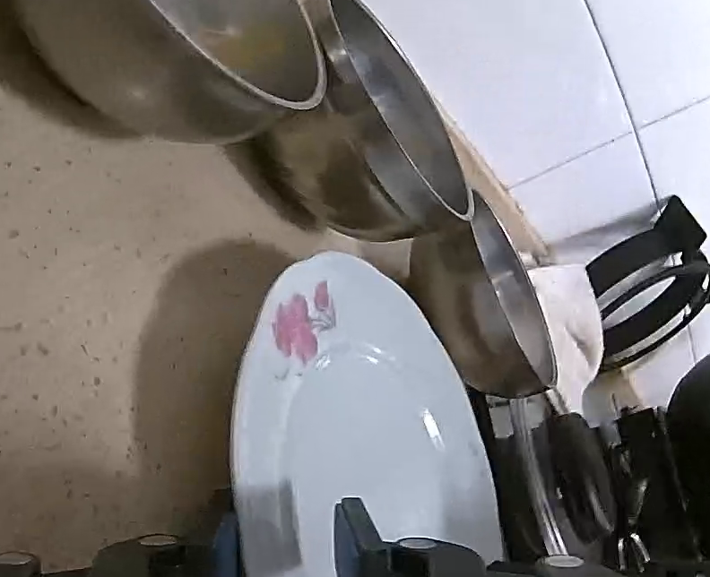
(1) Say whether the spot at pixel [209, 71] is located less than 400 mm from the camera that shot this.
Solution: Yes
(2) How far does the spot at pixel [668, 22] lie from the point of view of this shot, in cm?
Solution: 41.4 cm
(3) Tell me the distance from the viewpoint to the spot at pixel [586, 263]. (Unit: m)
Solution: 0.633 m
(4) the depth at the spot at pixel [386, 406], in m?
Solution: 0.232 m
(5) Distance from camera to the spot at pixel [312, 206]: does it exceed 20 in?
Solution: No
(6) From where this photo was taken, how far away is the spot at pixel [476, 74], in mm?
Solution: 437 mm
